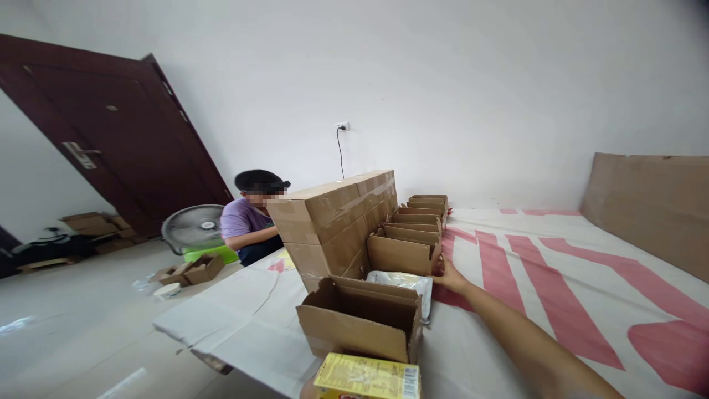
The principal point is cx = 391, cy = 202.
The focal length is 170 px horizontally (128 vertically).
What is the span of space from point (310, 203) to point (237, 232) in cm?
86.2

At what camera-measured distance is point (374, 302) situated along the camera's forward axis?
0.406m

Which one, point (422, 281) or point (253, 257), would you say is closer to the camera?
point (422, 281)

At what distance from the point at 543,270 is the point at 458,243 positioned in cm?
29.8

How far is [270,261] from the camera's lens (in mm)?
798

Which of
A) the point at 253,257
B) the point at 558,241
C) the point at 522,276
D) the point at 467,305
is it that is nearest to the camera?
the point at 467,305

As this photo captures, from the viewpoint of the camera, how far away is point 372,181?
632 mm

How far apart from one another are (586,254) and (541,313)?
1.427 feet

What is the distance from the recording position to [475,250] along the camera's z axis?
735mm

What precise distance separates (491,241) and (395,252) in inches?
19.87

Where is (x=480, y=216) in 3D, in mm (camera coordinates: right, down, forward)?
(558, 115, 1086)

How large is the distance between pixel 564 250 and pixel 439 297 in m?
0.580

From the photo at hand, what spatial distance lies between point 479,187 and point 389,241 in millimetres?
1118

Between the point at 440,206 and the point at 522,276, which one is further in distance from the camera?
the point at 440,206

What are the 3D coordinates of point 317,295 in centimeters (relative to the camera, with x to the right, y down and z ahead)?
(-15.5, 25.8, 36.3)

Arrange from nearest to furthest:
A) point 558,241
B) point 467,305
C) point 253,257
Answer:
1. point 467,305
2. point 558,241
3. point 253,257

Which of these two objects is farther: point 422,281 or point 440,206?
point 440,206

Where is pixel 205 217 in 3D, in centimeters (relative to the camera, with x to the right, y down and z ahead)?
(-183.0, 20.0, 170.2)

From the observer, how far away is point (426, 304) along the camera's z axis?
44.1cm

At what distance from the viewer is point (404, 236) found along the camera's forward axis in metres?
0.589

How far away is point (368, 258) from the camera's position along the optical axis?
60.5 cm

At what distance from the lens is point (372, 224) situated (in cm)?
64.7

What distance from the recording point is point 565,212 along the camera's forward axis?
106.1 cm
